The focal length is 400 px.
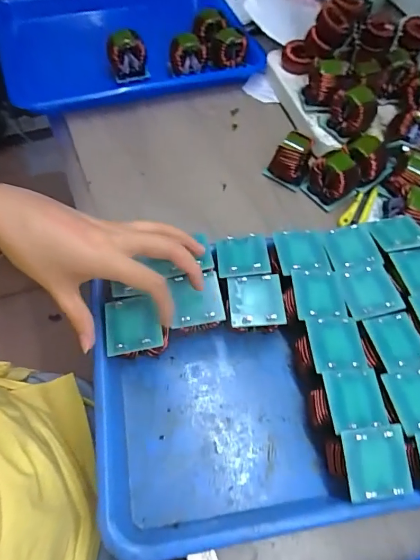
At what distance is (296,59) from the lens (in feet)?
1.774

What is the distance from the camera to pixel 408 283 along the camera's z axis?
0.359m

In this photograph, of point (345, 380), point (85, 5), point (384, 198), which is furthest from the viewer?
point (85, 5)

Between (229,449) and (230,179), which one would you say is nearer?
(229,449)

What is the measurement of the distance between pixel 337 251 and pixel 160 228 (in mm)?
168

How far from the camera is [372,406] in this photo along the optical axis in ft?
0.975

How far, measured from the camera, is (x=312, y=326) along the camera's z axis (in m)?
0.329

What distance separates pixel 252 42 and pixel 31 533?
0.613 m

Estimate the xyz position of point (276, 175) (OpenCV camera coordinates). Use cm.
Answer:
(7.6, -11.9, 47.4)

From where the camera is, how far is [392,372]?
1.023 feet

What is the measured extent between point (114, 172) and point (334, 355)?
32.2 cm

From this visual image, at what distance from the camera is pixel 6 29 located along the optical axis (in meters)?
0.585

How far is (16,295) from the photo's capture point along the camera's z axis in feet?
3.898

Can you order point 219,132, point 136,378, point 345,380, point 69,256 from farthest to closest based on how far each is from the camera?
point 219,132, point 136,378, point 345,380, point 69,256

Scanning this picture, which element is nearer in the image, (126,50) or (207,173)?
(207,173)

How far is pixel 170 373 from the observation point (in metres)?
0.346

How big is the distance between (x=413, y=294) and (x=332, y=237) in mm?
86

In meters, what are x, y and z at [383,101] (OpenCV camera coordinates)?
(0.218, -0.222, 0.522)

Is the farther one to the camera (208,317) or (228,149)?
(228,149)

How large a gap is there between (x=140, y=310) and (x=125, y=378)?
0.062 metres

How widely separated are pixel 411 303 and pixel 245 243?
0.152m

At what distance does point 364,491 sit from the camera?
27.0cm

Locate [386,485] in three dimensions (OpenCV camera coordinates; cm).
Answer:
(12.2, 14.2, 27.1)
